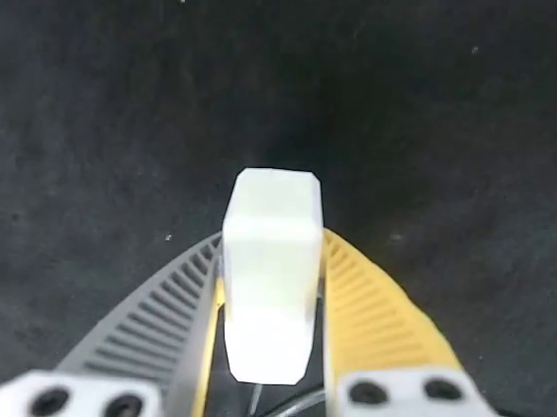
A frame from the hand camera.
Input: Looking at the plain white block, how wide is it in meters? Format: JSON
Output: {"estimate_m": 0.023}
Input: What's the distance to the plain white block from the camera position in meters? Format: JSON
Output: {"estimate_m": 0.106}
Input: Please tell me how long the plain white block is. [meters] Format: JSON
Output: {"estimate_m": 0.058}
